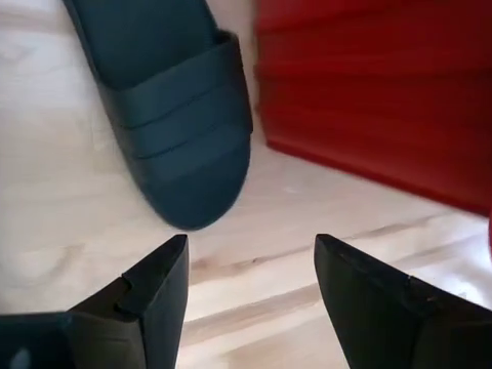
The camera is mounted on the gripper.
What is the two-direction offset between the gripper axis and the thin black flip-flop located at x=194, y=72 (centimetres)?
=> It's 2.6 cm left and 5.3 cm up.
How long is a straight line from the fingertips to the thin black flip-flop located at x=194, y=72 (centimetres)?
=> 11.4 cm from the fingertips.
